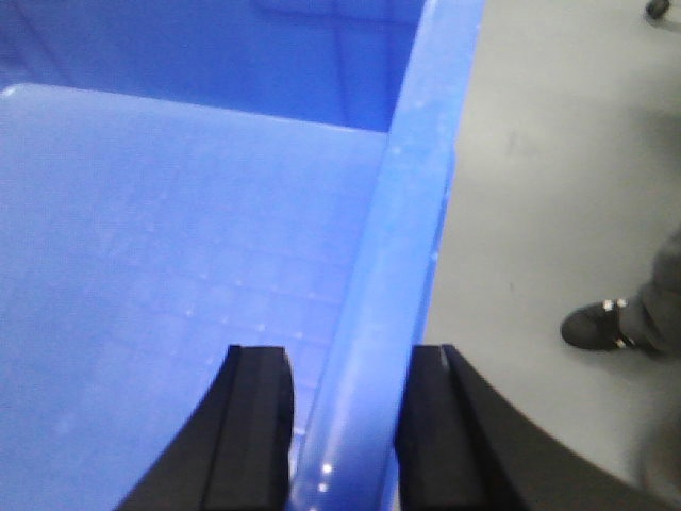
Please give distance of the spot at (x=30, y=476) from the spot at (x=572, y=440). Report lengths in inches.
about 42.1 in
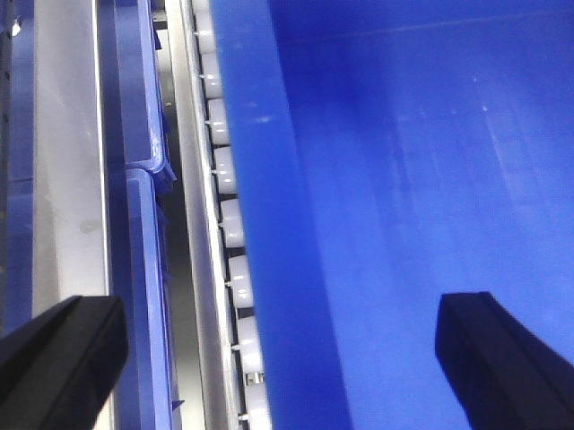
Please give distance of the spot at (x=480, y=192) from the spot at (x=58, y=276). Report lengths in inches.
about 9.6 in
